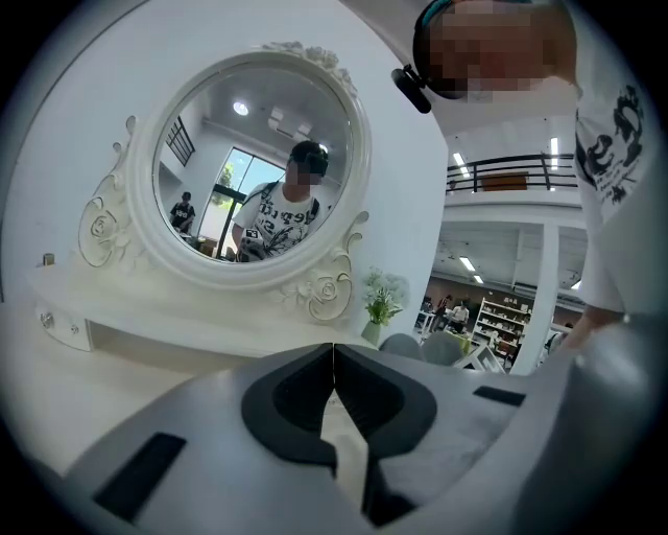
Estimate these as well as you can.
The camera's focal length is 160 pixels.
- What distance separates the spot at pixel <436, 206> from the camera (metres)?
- 0.726 m
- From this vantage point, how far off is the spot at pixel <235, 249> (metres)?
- 0.296 m
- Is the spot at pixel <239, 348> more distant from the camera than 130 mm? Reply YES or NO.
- YES
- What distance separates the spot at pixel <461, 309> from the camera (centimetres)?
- 291.3 cm
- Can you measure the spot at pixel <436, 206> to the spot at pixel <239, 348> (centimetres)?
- 97.6 cm
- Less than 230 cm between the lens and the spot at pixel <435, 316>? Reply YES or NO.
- NO
